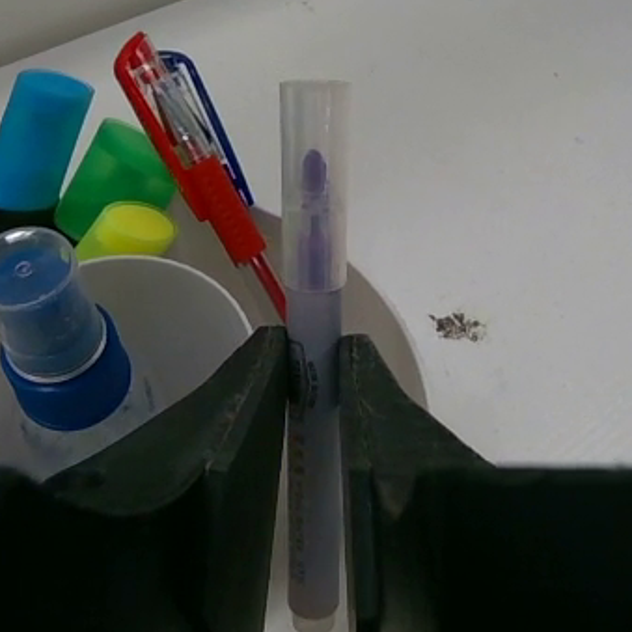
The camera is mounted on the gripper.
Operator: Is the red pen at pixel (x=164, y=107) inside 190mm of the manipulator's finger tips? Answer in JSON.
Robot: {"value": true}
